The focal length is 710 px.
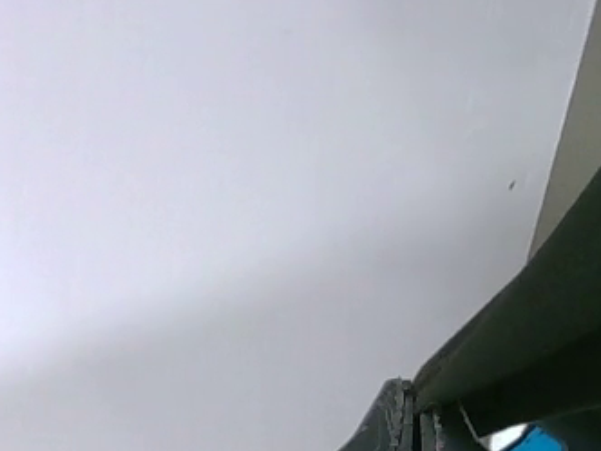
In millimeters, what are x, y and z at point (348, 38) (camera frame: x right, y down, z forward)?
(36, -133, 528)

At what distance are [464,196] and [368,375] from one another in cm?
17.9

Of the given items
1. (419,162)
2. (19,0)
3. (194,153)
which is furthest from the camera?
(419,162)

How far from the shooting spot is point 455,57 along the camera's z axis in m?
0.558

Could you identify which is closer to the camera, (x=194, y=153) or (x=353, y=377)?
(x=194, y=153)

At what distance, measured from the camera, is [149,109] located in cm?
50.1

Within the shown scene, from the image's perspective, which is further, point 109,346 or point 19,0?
point 109,346

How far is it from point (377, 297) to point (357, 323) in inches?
1.08

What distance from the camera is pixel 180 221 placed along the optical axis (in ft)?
1.733

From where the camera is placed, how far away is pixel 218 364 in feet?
1.870

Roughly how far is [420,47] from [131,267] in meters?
0.268

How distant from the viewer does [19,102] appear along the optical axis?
473mm

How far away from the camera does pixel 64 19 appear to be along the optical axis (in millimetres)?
471

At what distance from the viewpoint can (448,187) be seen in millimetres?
589

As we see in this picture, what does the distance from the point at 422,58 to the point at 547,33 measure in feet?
0.381

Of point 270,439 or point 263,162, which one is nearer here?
point 263,162

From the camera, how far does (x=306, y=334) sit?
0.587m

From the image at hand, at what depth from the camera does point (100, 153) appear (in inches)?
19.65

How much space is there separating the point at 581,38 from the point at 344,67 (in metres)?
0.216

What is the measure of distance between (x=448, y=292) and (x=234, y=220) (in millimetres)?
205

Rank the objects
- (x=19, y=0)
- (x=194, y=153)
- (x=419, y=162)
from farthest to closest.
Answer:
(x=419, y=162), (x=194, y=153), (x=19, y=0)

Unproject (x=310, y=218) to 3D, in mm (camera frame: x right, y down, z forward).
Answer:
(9, -5, 559)

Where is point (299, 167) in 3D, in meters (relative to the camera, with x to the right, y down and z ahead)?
(0.001, -0.042, 0.544)
